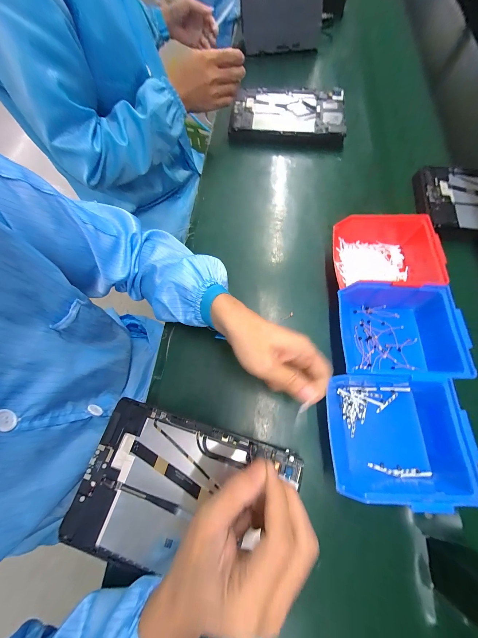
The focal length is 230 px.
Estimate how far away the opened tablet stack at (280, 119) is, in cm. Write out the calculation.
Opposite edges: (230, 120), (345, 122)
True size ≈ 25.9 cm
Size in pixels = √((345 - 230)² + (122 - 120)²) = 115 px
Depth = focal length × true size / size in pixels = 230 × 25.9 / 115 = 51.8 cm
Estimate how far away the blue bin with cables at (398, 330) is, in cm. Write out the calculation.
Opposite edges: (339, 328), (467, 333)
True size ≈ 17.7 cm
Size in pixels = √((467 - 339)² + (333 - 328)²) = 128 px
Depth = focal length × true size / size in pixels = 230 × 17.7 / 128 = 31.8 cm
